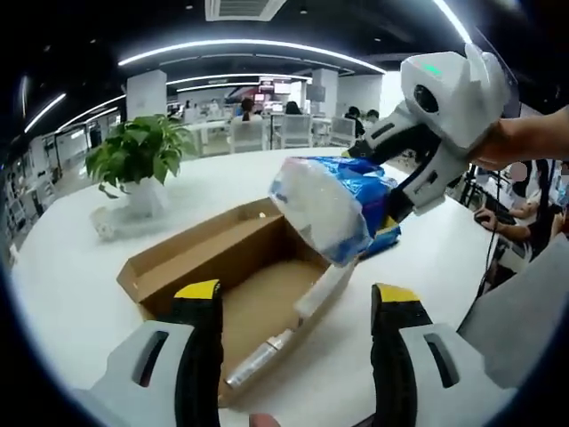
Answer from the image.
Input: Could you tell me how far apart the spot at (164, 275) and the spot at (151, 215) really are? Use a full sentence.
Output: In the real scene, the spot at (164, 275) and the spot at (151, 215) are separated by 34.2 cm, point to point.
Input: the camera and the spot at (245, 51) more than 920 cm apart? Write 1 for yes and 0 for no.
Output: 0
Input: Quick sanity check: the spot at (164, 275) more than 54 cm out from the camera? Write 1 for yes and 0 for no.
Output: 0
